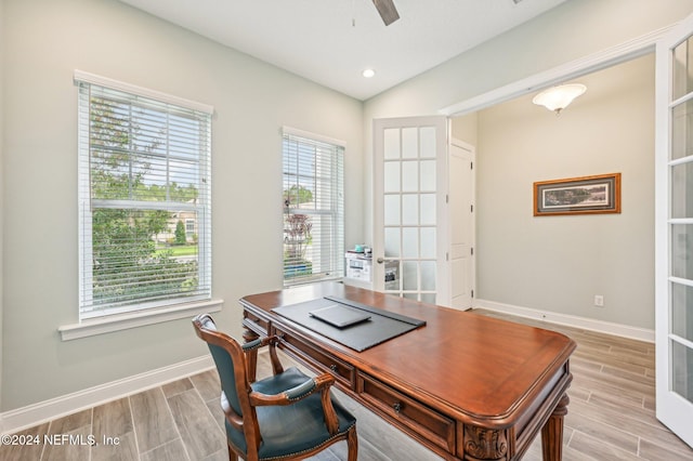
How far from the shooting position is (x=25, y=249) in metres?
1.89

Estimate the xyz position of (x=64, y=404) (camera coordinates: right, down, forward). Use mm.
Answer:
(-1931, 1190, 1986)

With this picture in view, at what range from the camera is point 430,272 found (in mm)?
3049

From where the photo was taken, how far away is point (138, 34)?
2283 millimetres

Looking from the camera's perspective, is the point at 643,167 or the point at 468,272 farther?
the point at 468,272

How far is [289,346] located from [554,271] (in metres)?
3.76

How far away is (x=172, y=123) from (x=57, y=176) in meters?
0.88

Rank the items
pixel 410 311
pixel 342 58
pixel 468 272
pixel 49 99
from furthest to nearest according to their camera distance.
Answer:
pixel 468 272, pixel 342 58, pixel 49 99, pixel 410 311

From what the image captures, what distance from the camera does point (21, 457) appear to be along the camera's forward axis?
64.2 inches

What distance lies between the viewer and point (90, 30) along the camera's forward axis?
2.09m

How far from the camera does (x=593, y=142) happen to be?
11.4 ft

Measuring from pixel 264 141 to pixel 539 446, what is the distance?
3.22 metres

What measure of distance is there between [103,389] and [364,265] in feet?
8.36

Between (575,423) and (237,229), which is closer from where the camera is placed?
(575,423)

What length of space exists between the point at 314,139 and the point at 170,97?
1.48 metres

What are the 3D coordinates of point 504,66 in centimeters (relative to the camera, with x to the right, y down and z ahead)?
(141, -147, 260)

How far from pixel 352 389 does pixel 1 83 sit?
2.74 metres

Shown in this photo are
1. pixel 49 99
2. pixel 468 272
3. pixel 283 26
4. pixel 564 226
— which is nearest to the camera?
pixel 49 99

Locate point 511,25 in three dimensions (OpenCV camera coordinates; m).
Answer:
(1.41, -1.76, 2.49)

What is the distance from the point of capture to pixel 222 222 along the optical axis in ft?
8.96

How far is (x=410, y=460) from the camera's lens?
158 cm

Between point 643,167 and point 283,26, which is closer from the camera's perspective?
point 283,26

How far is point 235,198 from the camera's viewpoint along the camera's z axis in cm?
282
